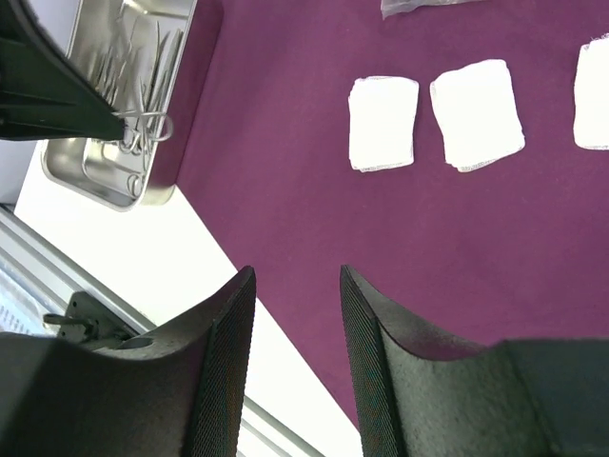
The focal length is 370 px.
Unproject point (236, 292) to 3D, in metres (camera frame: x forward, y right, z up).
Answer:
(0.115, -0.020, -0.021)

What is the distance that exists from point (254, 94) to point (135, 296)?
0.247 metres

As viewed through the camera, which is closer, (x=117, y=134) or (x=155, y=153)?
(x=117, y=134)

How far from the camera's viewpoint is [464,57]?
0.276 metres

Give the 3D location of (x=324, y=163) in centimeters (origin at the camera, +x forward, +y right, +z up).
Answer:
(31.7, 2.1, 5.5)

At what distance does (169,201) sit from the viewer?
38.2 cm

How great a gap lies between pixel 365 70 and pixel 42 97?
0.234 m

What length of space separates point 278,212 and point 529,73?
0.720 ft

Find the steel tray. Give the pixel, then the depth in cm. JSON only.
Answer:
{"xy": [67, 171], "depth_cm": 41.0}

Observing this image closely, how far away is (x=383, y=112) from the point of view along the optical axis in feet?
0.942

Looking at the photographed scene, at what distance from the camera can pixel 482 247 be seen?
26.9 centimetres

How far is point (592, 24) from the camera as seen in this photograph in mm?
245

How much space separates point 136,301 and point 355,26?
0.347 meters

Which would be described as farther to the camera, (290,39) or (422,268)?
(290,39)

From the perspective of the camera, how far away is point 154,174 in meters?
0.343

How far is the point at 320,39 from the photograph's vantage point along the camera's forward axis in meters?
0.320

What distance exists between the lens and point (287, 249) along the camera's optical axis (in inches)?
12.93

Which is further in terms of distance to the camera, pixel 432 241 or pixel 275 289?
pixel 275 289

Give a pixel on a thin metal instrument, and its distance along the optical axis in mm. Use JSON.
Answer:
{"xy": [147, 125], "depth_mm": 390}
